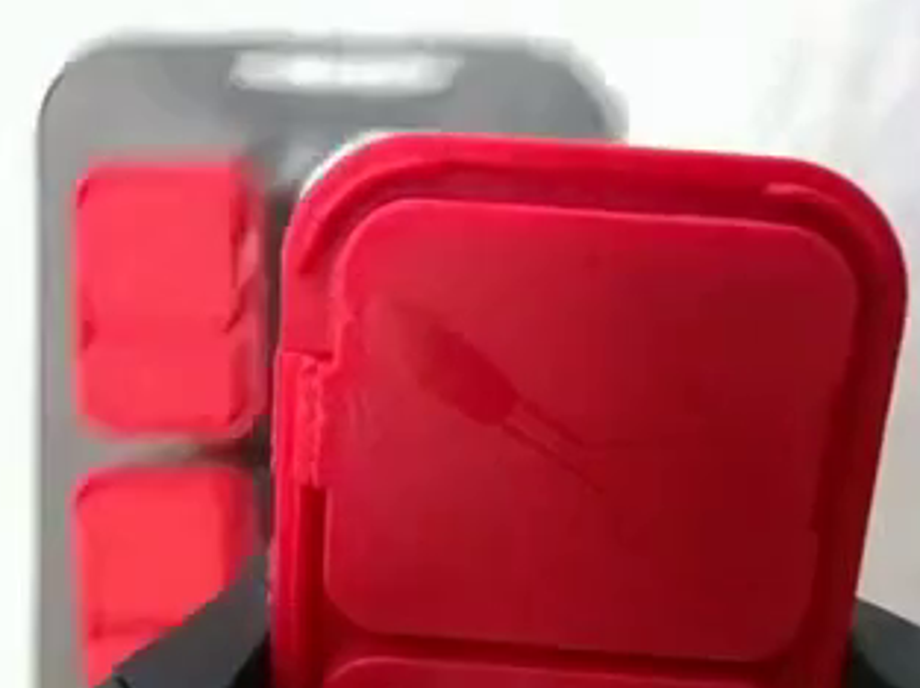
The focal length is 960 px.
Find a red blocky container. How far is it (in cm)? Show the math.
Pixel: (589, 321)
Edge pixels: (279, 505), (859, 551)
Size in the image = sqrt((859 - 279)**2 + (551 - 505)**2) = 582 px
Real size ~ 4.6 cm
Depth = focal length * real size / size in the image = 960 * 4.6 / 582 = 7.6 cm
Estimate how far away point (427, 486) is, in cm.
7.4
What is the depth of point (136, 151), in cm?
31.4
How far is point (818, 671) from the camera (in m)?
0.078
